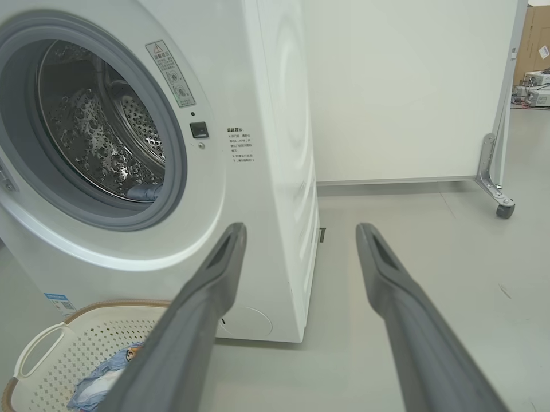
shallower of pixel (138, 208) and pixel (178, 26)	pixel (178, 26)
pixel (178, 26) to pixel (72, 304) straight line	63.4 cm
lens-to-pixel (25, 134) distance	48.0 cm
pixel (72, 304) z-depth	63.2 cm
